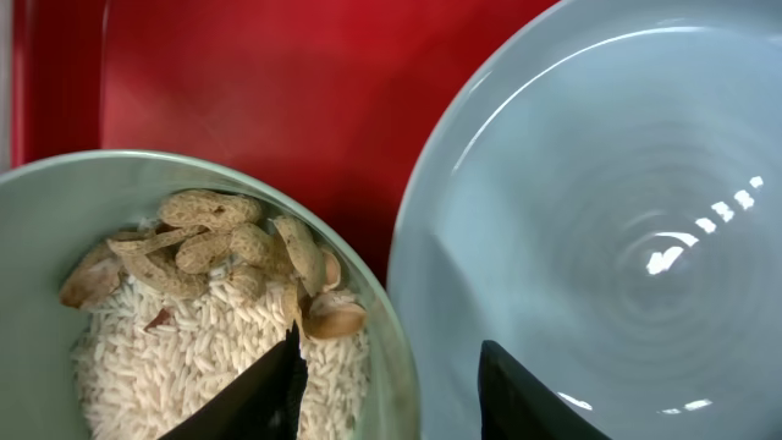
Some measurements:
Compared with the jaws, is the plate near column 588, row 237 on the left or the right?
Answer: right
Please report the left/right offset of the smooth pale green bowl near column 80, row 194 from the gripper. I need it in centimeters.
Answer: left: 8.1
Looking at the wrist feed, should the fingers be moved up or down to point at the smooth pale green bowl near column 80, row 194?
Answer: up
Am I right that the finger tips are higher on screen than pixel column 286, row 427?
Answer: yes
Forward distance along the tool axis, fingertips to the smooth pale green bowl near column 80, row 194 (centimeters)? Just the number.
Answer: 2.4
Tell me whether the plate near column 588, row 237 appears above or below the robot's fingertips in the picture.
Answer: above
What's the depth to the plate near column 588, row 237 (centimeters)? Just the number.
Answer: 12.9
